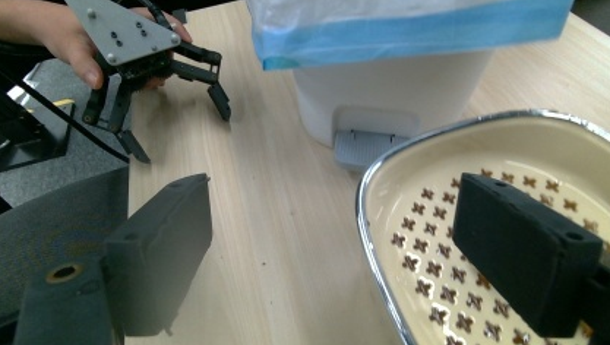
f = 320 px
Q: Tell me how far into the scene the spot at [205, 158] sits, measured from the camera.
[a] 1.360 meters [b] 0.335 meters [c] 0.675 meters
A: [b] 0.335 meters
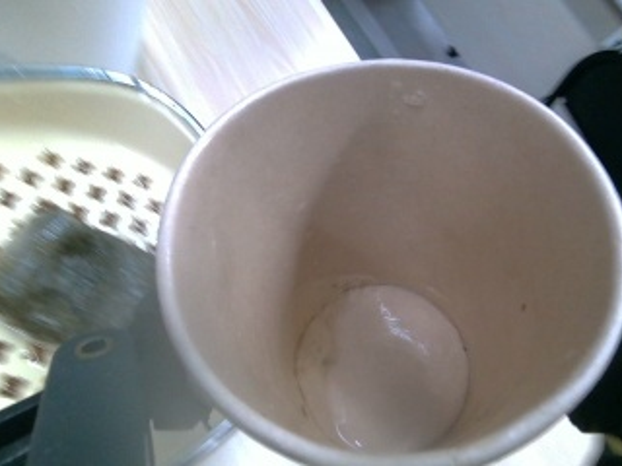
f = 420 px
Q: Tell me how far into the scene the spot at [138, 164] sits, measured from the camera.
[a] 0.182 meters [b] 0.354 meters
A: [a] 0.182 meters
